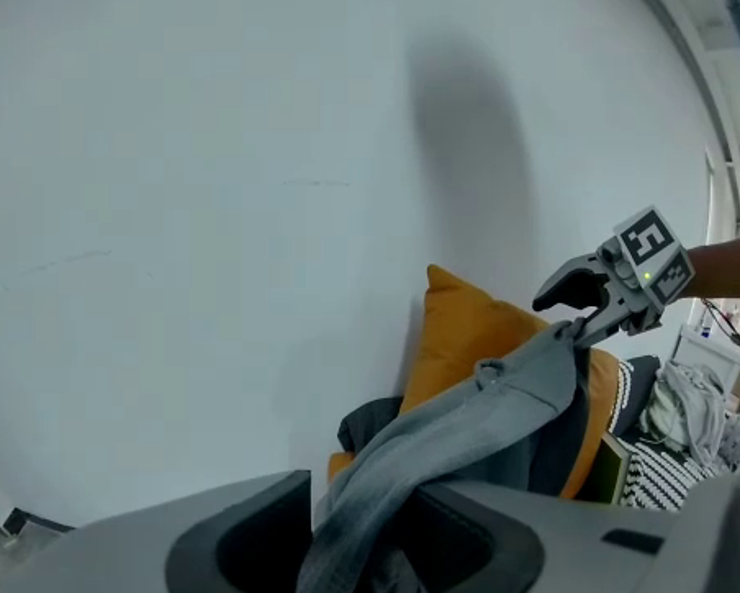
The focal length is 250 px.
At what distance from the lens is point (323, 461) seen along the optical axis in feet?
1.45

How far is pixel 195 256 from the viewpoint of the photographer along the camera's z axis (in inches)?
13.33

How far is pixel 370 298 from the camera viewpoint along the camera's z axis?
1.397 feet

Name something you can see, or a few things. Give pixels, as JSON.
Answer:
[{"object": "cloth", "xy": [380, 480]}]

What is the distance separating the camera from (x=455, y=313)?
1.119 feet

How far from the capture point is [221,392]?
37.8 centimetres

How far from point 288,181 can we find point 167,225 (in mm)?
203

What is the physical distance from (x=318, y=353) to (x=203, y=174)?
1.143 feet

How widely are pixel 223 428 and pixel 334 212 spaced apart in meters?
0.45

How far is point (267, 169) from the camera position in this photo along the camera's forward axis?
0.36 meters

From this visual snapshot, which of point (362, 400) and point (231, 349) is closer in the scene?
point (231, 349)

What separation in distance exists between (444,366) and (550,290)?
188 mm

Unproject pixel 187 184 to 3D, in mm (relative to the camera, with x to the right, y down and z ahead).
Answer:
(-276, -187, 322)

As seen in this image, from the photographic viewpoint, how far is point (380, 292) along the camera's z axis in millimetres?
429

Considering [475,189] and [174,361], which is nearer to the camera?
[174,361]

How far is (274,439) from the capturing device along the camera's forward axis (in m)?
0.41

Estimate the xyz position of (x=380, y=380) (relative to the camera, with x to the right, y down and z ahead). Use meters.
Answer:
(0.022, 0.160, 0.452)

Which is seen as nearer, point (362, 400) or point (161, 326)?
point (161, 326)
